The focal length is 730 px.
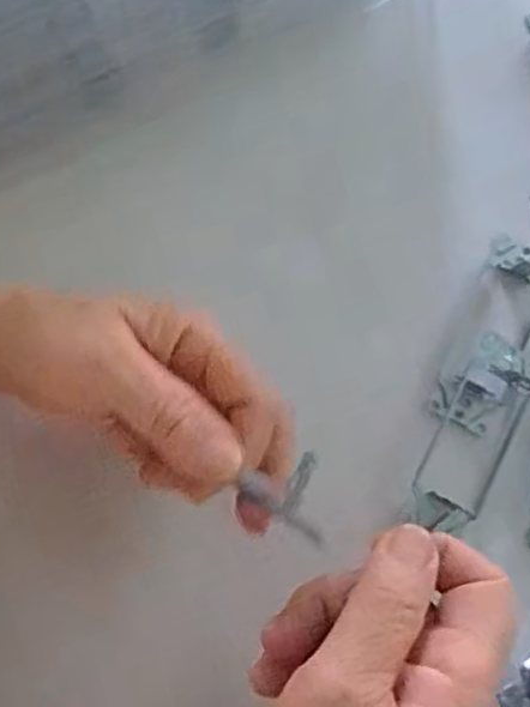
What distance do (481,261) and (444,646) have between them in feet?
0.68

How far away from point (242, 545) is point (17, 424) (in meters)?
0.12

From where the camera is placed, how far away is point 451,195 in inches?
15.30

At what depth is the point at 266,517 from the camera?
305 millimetres

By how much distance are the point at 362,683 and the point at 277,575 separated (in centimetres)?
8.7

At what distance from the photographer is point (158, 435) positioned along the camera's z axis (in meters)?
0.27

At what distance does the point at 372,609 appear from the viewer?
245 mm

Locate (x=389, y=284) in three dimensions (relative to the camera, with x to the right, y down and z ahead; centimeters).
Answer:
(6.4, -3.6, 37.9)

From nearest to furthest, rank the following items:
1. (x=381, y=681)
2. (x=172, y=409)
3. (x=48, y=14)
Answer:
(x=381, y=681) < (x=172, y=409) < (x=48, y=14)

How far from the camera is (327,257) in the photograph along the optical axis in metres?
0.38

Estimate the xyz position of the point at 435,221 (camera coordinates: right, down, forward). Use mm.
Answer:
(89, -70, 386)

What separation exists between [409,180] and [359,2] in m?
0.11

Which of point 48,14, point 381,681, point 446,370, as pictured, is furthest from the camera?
point 446,370

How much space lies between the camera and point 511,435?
14.43 inches

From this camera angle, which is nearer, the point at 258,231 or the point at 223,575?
the point at 223,575

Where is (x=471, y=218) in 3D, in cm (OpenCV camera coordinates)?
(10.9, -7.2, 39.0)

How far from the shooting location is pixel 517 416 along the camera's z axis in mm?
368

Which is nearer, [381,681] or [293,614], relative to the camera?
[381,681]

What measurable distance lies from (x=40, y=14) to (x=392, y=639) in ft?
0.91

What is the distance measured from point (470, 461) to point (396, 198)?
0.14 m

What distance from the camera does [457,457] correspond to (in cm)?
36.0

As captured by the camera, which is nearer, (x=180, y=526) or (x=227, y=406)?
(x=227, y=406)

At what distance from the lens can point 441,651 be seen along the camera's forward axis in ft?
0.82
